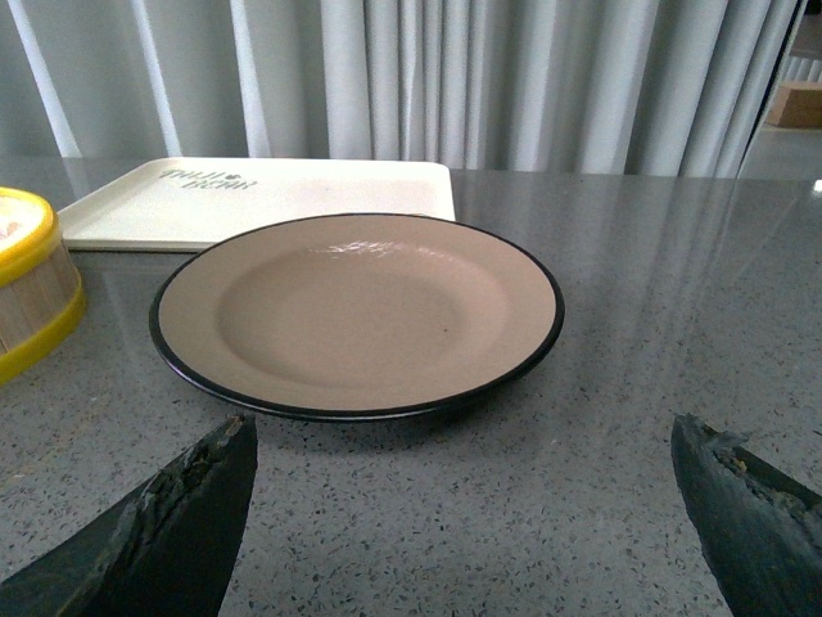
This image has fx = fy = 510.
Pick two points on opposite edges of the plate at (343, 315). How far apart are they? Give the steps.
Real size ≈ 20.9 cm
Edges: (150, 324), (562, 310)
Size in pixels = √((562 − 150)² + (324 − 310)²) = 412 px
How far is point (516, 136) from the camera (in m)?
0.687
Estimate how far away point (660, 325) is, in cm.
35.2
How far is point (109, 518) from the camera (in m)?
0.070
